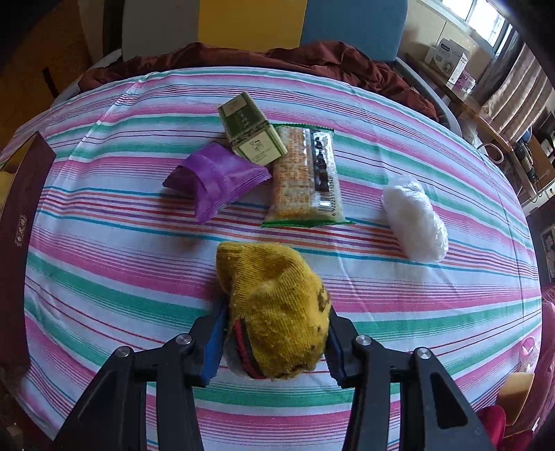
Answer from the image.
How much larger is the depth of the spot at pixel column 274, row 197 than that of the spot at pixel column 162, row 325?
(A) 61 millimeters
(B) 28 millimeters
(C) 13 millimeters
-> B
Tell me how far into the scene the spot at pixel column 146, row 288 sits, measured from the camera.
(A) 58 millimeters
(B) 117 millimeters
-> B
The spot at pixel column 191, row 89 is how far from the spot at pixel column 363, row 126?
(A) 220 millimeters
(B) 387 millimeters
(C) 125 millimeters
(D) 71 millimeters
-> A
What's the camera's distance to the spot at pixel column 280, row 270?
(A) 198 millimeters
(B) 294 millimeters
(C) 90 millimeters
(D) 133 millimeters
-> C
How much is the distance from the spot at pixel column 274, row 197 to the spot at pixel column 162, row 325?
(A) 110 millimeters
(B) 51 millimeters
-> A
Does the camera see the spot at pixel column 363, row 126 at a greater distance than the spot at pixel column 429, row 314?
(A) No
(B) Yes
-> B
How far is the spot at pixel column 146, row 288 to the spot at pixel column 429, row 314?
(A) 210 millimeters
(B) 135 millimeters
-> A
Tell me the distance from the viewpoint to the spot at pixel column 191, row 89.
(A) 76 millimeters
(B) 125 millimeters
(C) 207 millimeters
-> C
